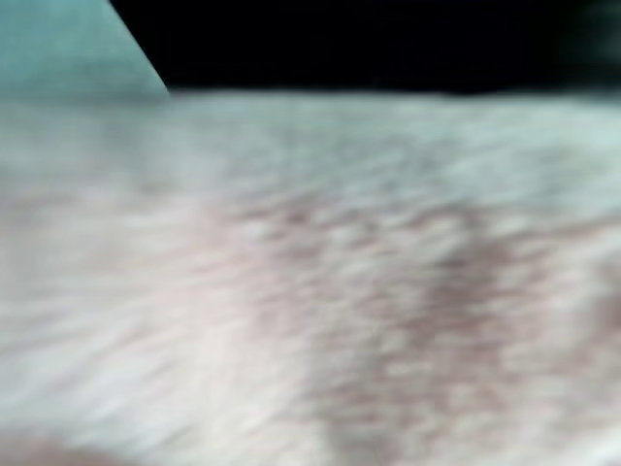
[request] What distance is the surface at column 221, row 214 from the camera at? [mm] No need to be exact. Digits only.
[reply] 75
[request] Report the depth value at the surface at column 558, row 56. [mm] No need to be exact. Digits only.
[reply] 71
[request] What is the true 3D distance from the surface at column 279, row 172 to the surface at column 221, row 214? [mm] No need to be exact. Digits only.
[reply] 18
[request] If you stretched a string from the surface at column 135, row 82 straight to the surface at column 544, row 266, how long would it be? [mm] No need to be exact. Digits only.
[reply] 117
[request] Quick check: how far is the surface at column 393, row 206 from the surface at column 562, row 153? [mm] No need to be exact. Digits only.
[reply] 40
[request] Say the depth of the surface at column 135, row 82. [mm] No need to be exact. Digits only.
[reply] 87
